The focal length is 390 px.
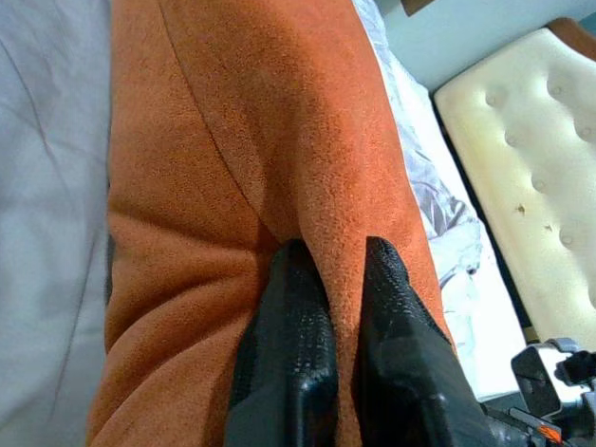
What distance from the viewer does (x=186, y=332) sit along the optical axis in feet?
0.310

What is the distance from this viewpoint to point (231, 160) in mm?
104

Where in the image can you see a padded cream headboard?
(526, 168)

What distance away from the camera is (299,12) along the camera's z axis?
0.101 m

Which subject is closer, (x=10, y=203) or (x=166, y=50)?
(x=166, y=50)

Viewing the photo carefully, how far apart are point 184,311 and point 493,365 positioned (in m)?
0.763

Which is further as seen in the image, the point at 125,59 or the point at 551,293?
the point at 551,293

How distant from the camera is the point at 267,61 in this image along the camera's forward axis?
9.4 cm

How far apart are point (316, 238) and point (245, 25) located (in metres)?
0.063

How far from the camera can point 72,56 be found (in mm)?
200

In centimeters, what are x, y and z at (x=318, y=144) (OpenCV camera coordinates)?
(0.4, -1.6, 8.0)

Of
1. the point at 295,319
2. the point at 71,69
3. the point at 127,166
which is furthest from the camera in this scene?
the point at 71,69

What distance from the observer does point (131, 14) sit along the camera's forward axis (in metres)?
0.134

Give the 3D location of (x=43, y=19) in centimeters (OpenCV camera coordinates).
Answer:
(-12.8, -10.3, 19.4)

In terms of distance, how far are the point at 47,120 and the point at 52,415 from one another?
0.128 metres

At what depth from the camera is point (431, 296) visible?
119 mm

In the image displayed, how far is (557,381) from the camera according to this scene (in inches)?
8.84

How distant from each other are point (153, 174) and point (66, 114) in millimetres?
109
